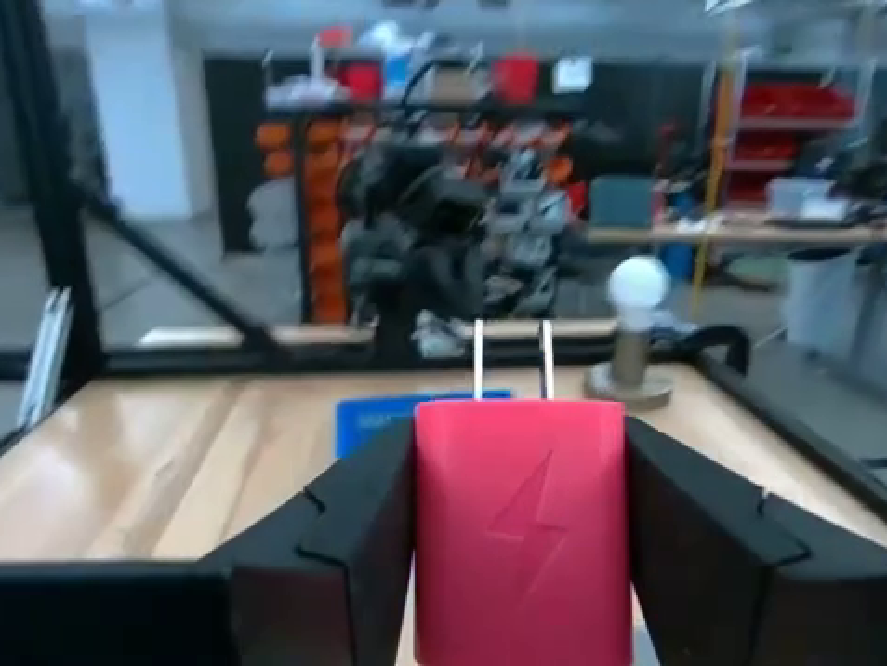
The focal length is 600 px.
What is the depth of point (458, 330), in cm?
76.5
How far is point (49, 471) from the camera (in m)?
0.511
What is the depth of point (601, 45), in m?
4.405
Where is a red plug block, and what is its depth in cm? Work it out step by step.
Pixel: (521, 501)
Opposite edges: (417, 534), (625, 534)
Span in the image = 625 - 417 = 208 px
Actual span ~ 3.1 cm
Depth = focal length * actual span / span in the image = 600 * 3.1 / 208 = 8.9 cm
